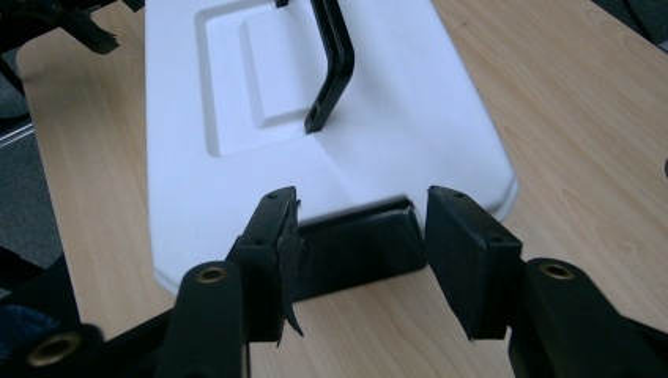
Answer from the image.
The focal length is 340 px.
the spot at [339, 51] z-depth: 15 cm
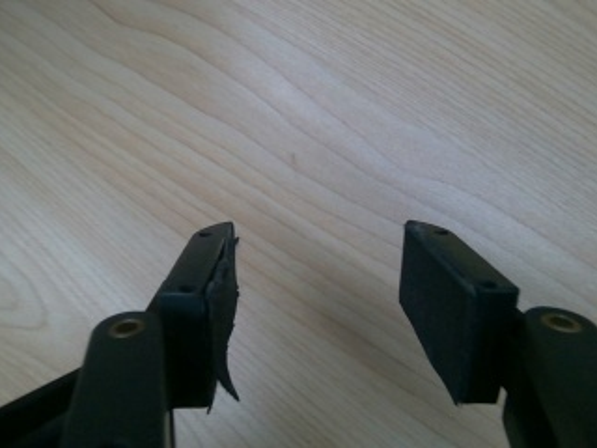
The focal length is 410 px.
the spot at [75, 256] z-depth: 15 cm
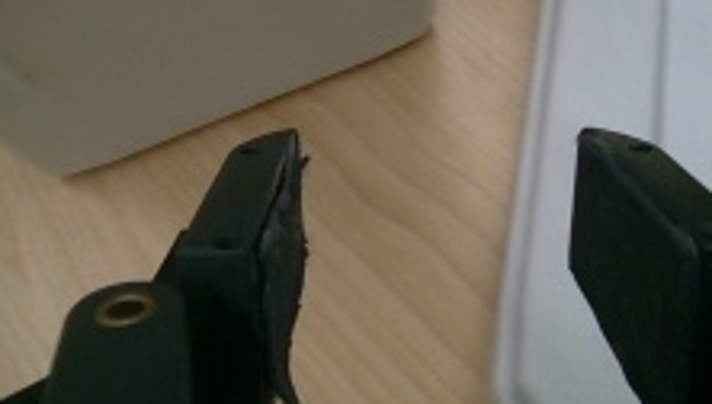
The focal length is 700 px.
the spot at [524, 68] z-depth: 25 cm
